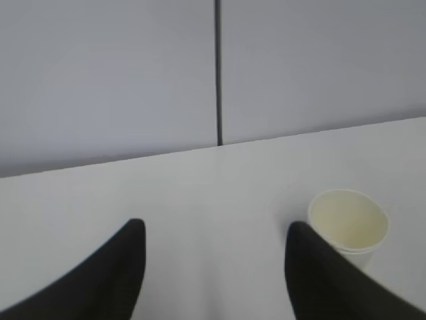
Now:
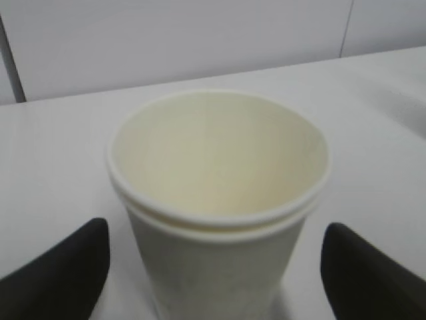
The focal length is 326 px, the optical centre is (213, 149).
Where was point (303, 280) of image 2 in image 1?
[373, 270]
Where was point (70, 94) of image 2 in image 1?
[244, 140]
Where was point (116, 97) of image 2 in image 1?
[271, 145]
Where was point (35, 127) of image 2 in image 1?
[233, 165]
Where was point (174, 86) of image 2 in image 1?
[305, 137]
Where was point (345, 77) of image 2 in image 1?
out of view
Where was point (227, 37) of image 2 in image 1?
[345, 104]
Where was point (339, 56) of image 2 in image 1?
out of view
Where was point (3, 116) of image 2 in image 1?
[215, 156]
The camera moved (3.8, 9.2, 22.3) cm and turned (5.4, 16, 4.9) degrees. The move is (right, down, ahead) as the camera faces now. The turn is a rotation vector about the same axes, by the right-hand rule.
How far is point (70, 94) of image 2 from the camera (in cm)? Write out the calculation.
Match in image 1: (244, 140)
Lens distortion: small
Without the rotation = (244, 140) rotated by (-5.4, -16, -4.9) degrees = (153, 172)
Shift in x = 153 − 70 = 83 px
Pixels from centre = 153 − 213 = -60 px
Depth = (focal length × move right − pixels from centre × move ahead) ÷ shift = (326 × 3.8 − (-60) × 22.3) ÷ 83 = (1238.8 − (-1338)) ÷ 83 = 2576.8 ÷ 83 = 31.0 cm
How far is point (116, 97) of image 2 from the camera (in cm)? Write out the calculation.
Match in image 1: (271, 145)
Lens distortion: small
Without the rotation = (271, 145) rotated by (-5.4, -16, -4.9) degrees = (180, 175)
Shift in y = 175 − 97 = 78 px
Pixels from centre = 175 − 149 = 26 px
Depth = (focal length × move down − pixels from centre × move ahead) ÷ shift = (326 × 9.2 − 26 × 22.3) ÷ 78 = (2999.2 − 579.8) ÷ 78 = 2419.4 ÷ 78 = 31.0 cm
